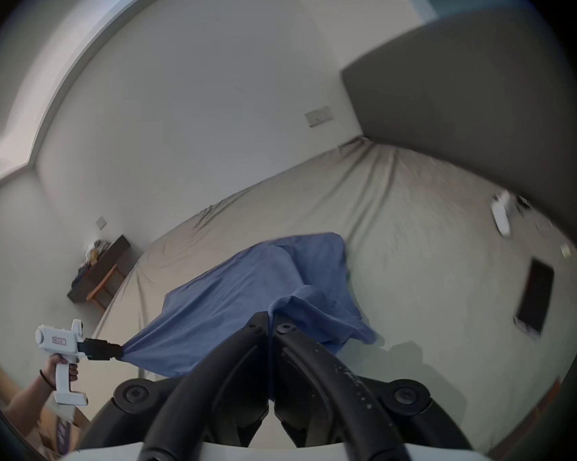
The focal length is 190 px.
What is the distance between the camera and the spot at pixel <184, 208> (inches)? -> 54.8 inches
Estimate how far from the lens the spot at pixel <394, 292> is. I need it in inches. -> 12.2 inches
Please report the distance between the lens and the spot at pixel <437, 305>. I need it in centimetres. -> 24.5 centimetres
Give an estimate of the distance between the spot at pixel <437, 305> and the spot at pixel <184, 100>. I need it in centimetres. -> 156.9 centimetres
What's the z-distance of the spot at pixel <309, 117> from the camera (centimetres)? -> 113.8 centimetres
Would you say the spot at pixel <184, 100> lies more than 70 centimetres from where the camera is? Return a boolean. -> true
